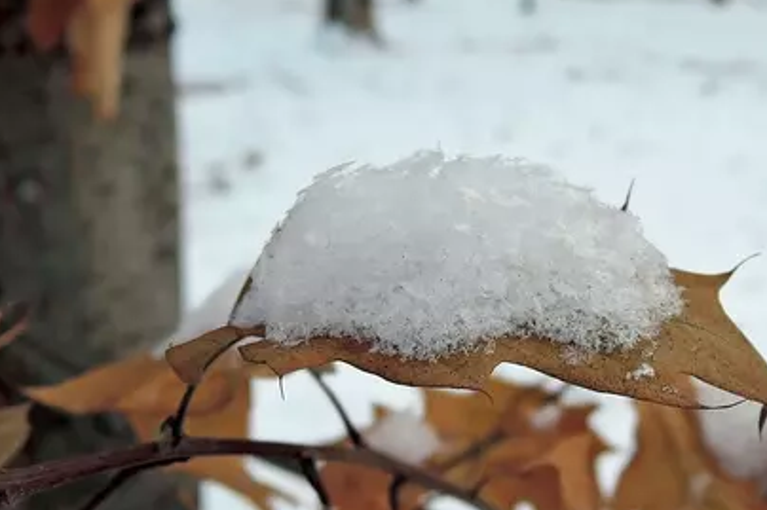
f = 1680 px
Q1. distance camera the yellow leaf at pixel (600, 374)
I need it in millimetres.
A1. About 257 millimeters.

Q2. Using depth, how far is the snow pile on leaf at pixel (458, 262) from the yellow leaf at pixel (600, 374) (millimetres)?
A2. About 35 millimeters.

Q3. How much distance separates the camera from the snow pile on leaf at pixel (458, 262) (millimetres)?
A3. About 278 millimeters.

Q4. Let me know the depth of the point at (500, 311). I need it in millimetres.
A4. About 269 millimeters.

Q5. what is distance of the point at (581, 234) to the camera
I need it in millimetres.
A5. About 287 millimeters.

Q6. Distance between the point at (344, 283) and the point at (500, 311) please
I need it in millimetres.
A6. About 27 millimeters.

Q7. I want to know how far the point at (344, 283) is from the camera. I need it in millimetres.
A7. About 278 millimeters.

